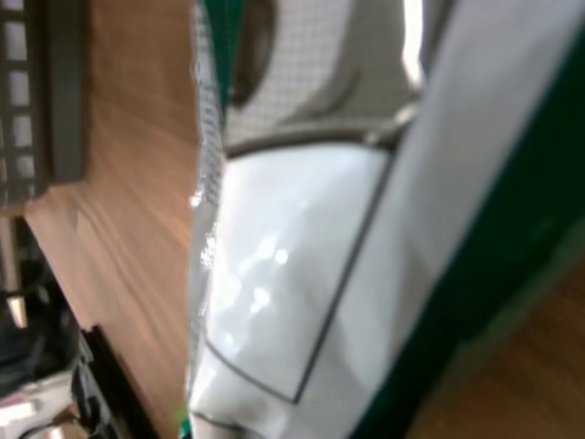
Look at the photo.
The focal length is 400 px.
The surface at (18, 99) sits 31.1cm from the camera.
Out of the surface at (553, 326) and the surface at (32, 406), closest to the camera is the surface at (553, 326).
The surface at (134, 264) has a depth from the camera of 31.9cm.
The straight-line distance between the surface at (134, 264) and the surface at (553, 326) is 29.1cm.
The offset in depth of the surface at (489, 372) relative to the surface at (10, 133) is -20.0cm.
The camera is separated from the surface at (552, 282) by 10.3cm.
